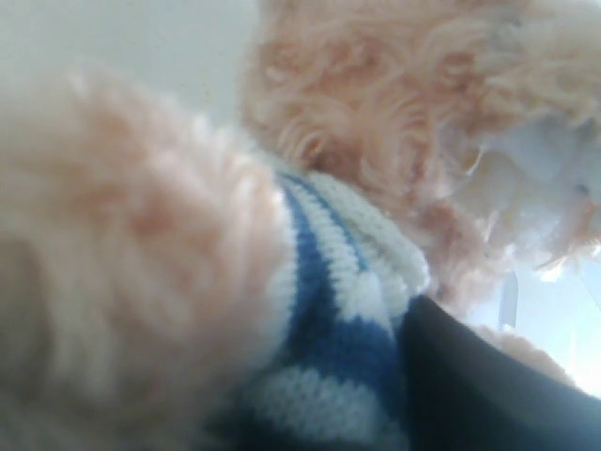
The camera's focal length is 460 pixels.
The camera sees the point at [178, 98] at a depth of 26.8 centimetres.
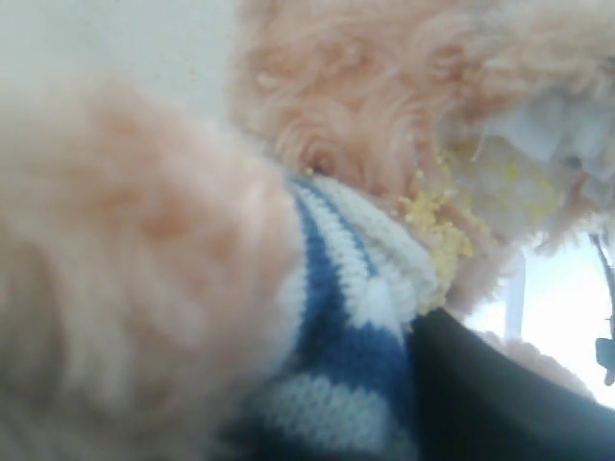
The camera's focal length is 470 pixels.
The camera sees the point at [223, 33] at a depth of 28.9 centimetres.
